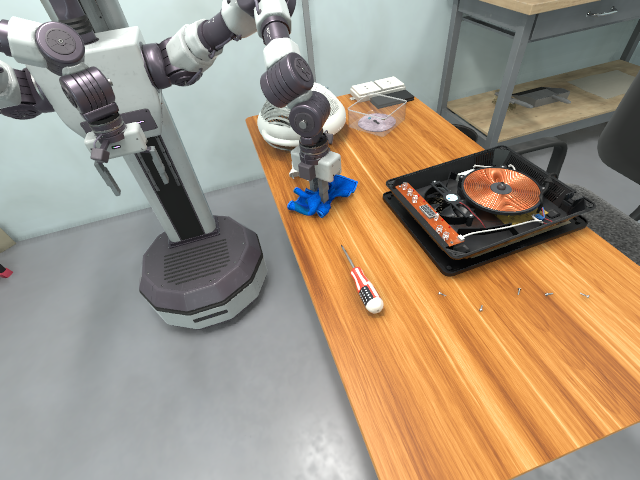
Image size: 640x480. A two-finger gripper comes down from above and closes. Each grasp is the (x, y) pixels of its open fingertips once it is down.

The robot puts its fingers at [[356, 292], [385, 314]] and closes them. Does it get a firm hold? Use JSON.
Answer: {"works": false, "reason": "finger_hits_object"}

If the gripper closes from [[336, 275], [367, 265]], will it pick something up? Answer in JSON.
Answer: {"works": false, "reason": "slips"}

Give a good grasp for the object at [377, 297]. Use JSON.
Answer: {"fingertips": [[352, 297], [377, 287]]}

